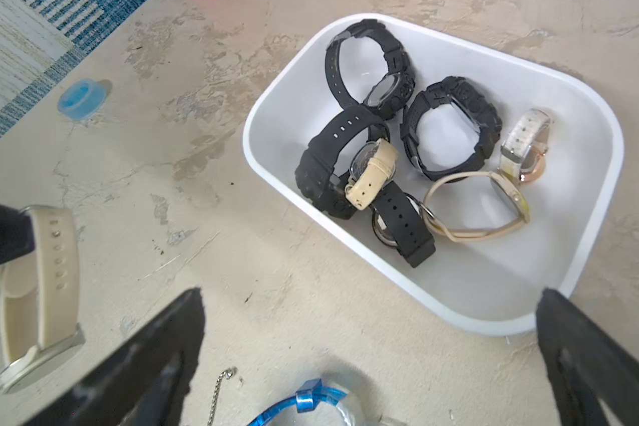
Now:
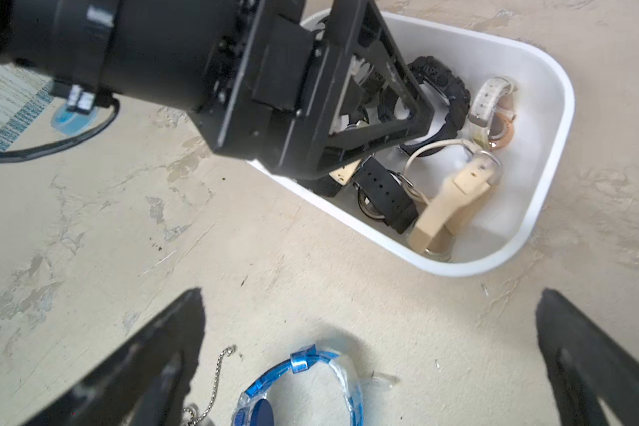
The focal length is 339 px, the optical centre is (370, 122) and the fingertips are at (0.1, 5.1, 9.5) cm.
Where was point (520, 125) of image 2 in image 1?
[553, 160]
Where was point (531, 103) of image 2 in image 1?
[570, 139]
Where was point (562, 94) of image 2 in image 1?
[609, 136]
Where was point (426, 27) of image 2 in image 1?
[457, 46]
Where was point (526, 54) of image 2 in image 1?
[569, 87]
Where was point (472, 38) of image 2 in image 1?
[509, 63]
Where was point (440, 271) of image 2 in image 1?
[456, 320]
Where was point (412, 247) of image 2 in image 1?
[425, 286]
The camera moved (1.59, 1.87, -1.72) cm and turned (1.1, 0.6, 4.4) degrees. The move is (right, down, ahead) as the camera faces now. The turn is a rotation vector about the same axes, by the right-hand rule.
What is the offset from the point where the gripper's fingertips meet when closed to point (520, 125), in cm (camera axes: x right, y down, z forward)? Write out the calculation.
Match in image 1: (553, 160)
Lens distortion: small
Without the rotation = (553, 160) rotated by (-1.1, -0.6, -4.4) degrees = (551, 152)
Parallax in x = 551 − 520 = 31 px
Pixels from centre = 551 − 370 = 181 px
Depth = (focal length × move right − pixels from centre × move ahead) / parallax = (339 × 1.59 − 181 × (-1.72)) / 31 = (539.01 − (-311.32)) / 31 = 850.33 / 31 = 27.4 cm
Right of the camera = (x − centre x) × depth / focal length = (520 − 370) × 27.4 / 339 = 12.1 cm
Down from the camera = (y − centre y) × depth / focal length = (125 − 122) × 27.4 / 339 = 0.2 cm
From the fingertips = (right, down, depth) − fingertips = (12.1, 0.2, 27.4) − (0.1, 5.1, 9.5) = (12.0, -4.9, 17.9) cm
Is that point where the fingertips would close? no
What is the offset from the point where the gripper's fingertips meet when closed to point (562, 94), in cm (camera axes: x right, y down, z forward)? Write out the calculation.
Match in image 1: (609, 136)
Lens distortion: small
Without the rotation = (609, 136) rotated by (-1.1, -0.6, -4.4) degrees = (604, 124)
Parallax in x = 604 − 562 = 42 px
Pixels from centre = 604 − 370 = 234 px
Depth = (focal length × move right − pixels from centre × move ahead) / parallax = (339 × 1.59 − 234 × (-1.72)) / 42 = (539.01 − (-402.48)) / 42 = 941.49 / 42 = 22.4 cm
Right of the camera = (x − centre x) × depth / focal length = (562 − 370) × 22.4 / 339 = 12.7 cm
Down from the camera = (y − centre y) × depth / focal length = (94 − 122) × 22.4 / 339 = -1.9 cm
From the fingertips = (right, down, depth) − fingertips = (12.7, -1.9, 22.4) − (0.1, 5.1, 9.5) = (12.6, -7.0, 12.9) cm
Is that point where the fingertips would close? no
